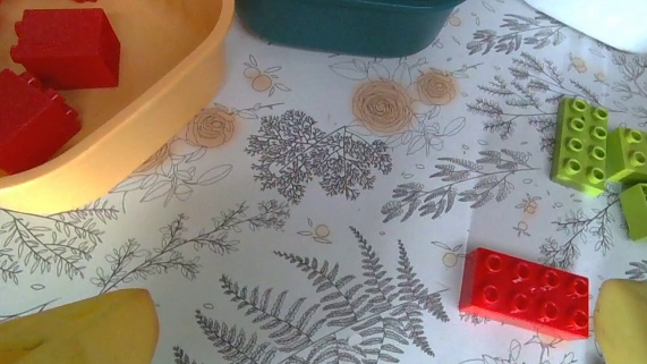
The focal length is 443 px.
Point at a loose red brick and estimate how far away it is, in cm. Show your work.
Pixel: (524, 293)
Edge pixels: (519, 325), (535, 263)
Size in the image = sqrt((535 - 519)^2 + (325 - 263)^2) = 64 px
True size ≈ 3.3 cm
Distance from the camera = focal length * true size / size in the image = 443 * 3.3 / 64 = 22.8 cm
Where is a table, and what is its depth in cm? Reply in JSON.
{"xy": [340, 156], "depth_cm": 26.5}
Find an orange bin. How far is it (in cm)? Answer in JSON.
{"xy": [169, 43], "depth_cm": 27.4}
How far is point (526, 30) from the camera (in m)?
0.339
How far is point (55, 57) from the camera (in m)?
0.225
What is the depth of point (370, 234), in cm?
24.7
